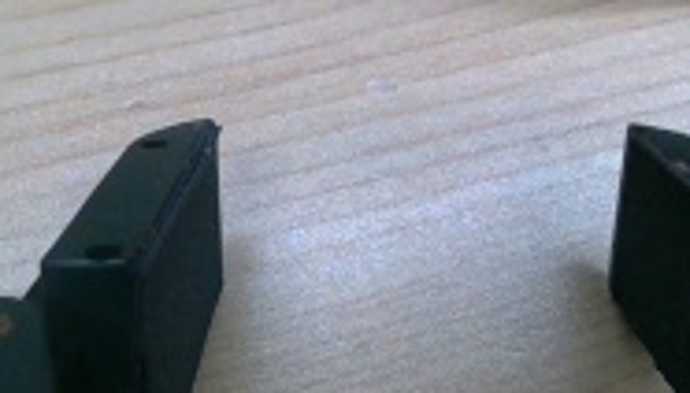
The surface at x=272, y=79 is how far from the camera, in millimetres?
about 123 mm
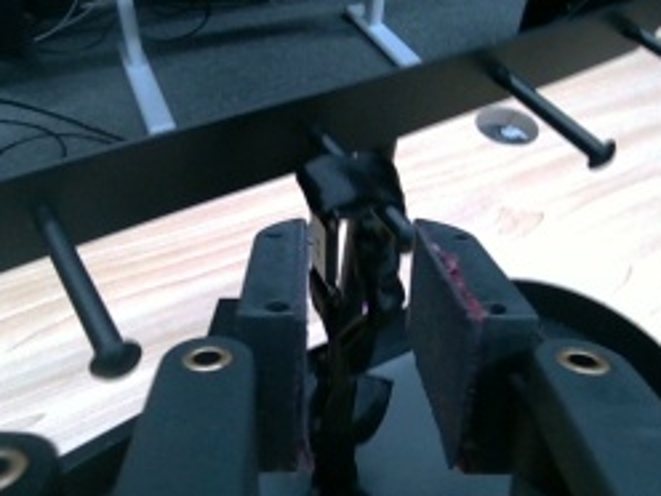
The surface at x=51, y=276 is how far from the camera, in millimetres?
about 340 mm
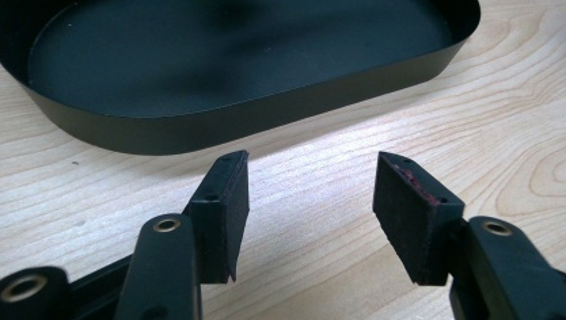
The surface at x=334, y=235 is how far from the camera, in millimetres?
about 136 mm
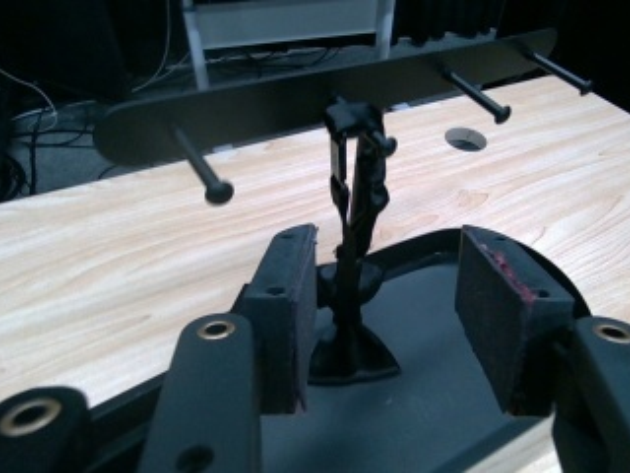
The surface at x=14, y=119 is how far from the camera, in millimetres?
about 1606 mm
